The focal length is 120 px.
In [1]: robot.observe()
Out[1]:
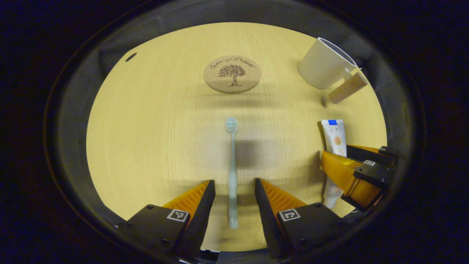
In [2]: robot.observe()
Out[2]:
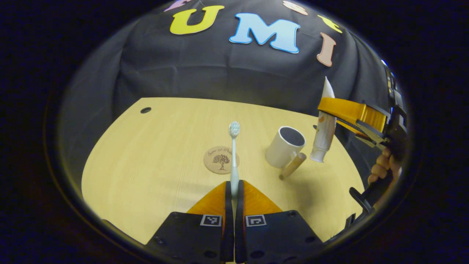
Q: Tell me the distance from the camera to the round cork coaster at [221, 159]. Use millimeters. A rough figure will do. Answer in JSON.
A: {"result_mm": 302}
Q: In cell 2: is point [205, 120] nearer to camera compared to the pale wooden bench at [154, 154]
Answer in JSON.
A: {"result": false}
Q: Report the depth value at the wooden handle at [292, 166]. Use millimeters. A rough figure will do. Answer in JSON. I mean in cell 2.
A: {"result_mm": 249}
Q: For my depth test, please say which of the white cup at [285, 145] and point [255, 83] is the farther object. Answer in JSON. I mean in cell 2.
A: {"result": "point [255, 83]"}
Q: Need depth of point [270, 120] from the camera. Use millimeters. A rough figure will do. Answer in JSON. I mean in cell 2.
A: {"result_mm": 539}
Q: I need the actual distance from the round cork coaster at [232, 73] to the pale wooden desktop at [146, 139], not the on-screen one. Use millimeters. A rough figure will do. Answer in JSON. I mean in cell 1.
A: {"result_mm": 181}
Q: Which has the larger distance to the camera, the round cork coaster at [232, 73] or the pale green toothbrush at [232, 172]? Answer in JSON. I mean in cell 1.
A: {"result": "round cork coaster"}
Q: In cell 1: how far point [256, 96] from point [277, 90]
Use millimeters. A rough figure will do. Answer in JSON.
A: {"result_mm": 39}
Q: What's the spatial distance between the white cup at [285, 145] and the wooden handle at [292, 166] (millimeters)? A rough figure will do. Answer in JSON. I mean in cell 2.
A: {"result_mm": 60}
